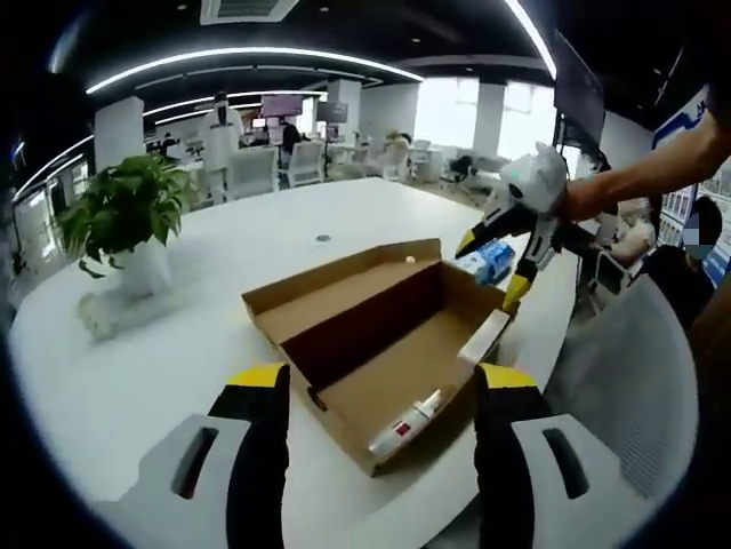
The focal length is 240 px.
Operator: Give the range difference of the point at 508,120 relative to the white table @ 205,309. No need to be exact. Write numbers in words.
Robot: Three thousand three hundred eighty-three millimetres
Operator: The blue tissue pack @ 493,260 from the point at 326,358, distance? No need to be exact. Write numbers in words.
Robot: Four hundred three millimetres
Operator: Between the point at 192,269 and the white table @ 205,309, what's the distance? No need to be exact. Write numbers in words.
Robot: One hundred seventy-six millimetres
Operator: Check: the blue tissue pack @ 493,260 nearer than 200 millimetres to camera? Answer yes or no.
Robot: No
